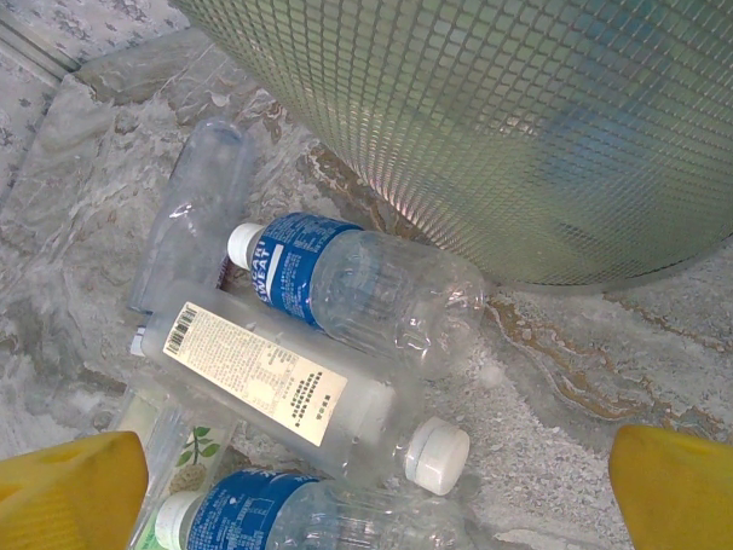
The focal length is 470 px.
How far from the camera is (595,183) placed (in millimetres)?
137

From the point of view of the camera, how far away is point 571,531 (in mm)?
204

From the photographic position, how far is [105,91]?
56.8 cm

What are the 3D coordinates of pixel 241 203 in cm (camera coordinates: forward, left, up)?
(37.1, 9.8, 5.6)

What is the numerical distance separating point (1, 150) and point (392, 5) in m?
0.740

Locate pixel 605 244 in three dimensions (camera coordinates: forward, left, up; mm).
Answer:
(183, -94, 12)

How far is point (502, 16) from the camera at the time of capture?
0.081 meters

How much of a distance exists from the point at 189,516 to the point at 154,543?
0.120 feet

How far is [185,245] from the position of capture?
329 millimetres

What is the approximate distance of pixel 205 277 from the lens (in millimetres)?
331

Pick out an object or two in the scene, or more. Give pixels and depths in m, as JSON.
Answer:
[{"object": "blue-labelled bottle", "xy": [348, 279], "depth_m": 0.235}, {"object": "white-labelled bottle", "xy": [288, 388], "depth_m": 0.229}]

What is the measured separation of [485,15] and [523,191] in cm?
7.2

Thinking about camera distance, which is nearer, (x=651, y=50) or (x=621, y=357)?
(x=651, y=50)

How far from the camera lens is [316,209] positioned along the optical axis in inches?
13.44

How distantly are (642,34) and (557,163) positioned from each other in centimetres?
4.4

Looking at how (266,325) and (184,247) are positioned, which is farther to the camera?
(184,247)

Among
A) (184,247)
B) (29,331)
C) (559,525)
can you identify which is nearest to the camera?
(559,525)

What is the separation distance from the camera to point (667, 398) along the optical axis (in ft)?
0.672
